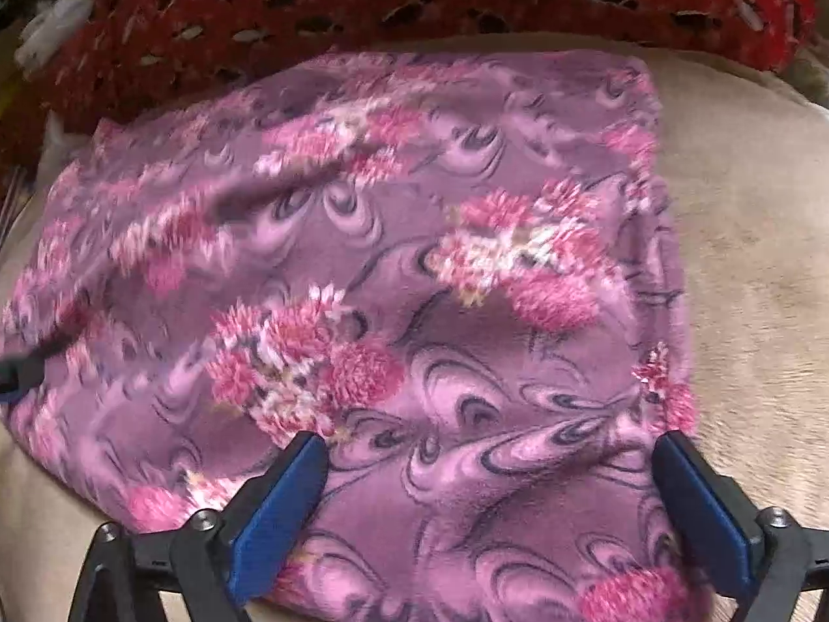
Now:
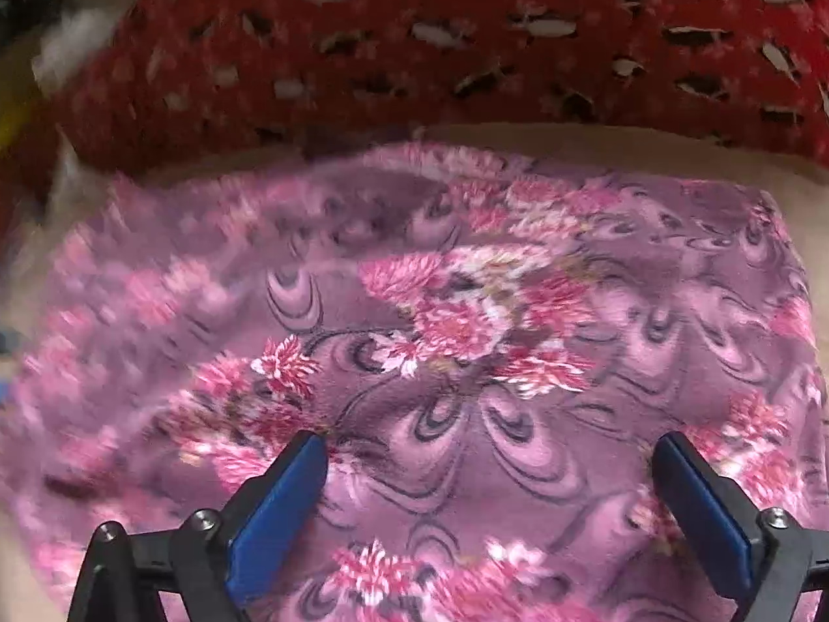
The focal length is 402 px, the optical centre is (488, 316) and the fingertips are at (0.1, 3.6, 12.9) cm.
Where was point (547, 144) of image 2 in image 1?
[447, 48]
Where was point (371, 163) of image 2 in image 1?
[290, 71]
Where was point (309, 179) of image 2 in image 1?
[246, 90]
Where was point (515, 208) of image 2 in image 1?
[392, 85]
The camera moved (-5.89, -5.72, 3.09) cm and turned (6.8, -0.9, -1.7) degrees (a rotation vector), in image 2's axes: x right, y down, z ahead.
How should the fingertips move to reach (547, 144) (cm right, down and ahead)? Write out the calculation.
In image 1: (447, 48)
Lens distortion: too large to triangulate
Estimated depth ≈ 23.7 cm
Right of the camera ≈ 3.7 cm
Down from the camera ≈ -10.9 cm
Offset = (right, down, depth) − fingertips = (3.7, -10.9, 23.7) − (0.1, 3.6, 12.9) = (3.6, -14.5, 10.8) cm
Between the fingers? no
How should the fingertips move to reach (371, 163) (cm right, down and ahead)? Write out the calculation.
In image 1: (290, 71)
Lens distortion: too large to triangulate
Estimated depth ≈ 18.2 cm
Right of the camera ≈ -5.8 cm
Down from the camera ≈ -7.6 cm
Offset = (right, down, depth) − fingertips = (-5.8, -7.6, 18.2) − (0.1, 3.6, 12.9) = (-5.9, -11.2, 5.3) cm
Between the fingers? no
